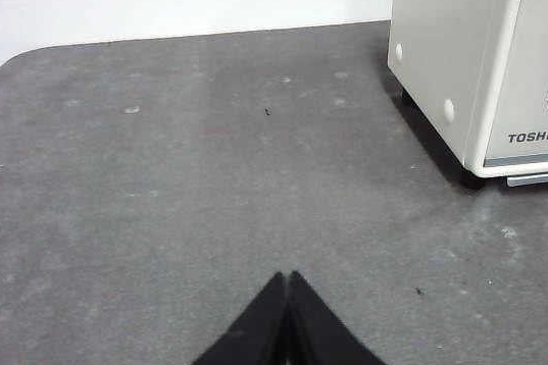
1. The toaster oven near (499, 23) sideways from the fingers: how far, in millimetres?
118 millimetres right
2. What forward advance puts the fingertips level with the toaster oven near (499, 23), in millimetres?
170 millimetres
